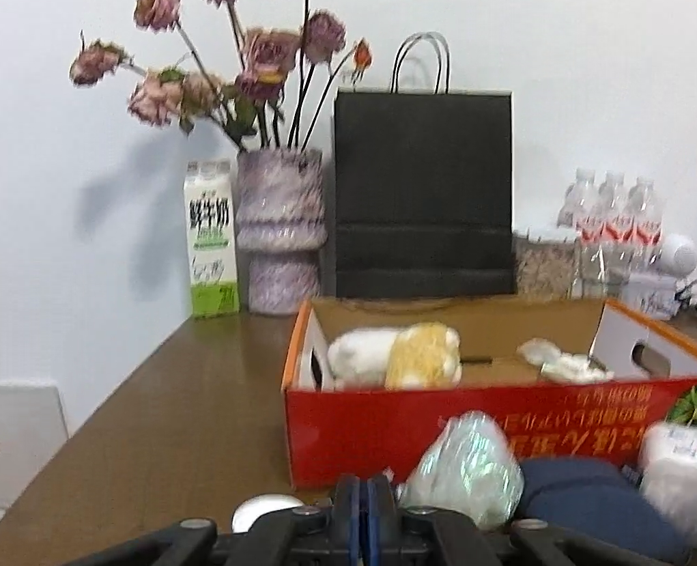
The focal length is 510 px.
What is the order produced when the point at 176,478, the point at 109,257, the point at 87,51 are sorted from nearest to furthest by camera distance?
the point at 176,478, the point at 87,51, the point at 109,257

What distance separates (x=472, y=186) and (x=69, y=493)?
623mm

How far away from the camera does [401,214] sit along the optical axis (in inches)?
28.48

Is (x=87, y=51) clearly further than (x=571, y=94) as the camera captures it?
No

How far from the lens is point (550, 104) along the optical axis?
79.1cm

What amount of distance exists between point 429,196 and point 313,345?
0.362m

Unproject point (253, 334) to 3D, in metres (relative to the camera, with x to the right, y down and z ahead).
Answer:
(-0.123, 0.065, 0.652)

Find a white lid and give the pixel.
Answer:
(266, 507)

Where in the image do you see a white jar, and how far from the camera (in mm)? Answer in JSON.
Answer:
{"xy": [689, 485], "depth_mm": 218}

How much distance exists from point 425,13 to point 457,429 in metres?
0.741

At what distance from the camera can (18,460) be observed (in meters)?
0.926

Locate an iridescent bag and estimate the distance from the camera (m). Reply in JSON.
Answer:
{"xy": [467, 474], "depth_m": 0.236}

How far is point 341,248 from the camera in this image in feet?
2.399

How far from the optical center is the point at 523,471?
0.892 feet

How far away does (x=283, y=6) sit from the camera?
0.767 metres

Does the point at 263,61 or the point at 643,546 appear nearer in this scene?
the point at 643,546

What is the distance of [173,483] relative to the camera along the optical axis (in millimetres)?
317

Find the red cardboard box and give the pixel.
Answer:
(510, 425)

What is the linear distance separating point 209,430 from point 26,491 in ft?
0.526

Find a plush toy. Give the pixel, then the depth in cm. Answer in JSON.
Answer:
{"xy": [395, 354], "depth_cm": 41.7}

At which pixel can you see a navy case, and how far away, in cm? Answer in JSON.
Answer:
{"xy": [586, 505], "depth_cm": 20.5}

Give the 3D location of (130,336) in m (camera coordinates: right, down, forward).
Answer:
(-0.402, 0.089, 0.879)

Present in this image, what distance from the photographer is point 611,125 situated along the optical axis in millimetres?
793
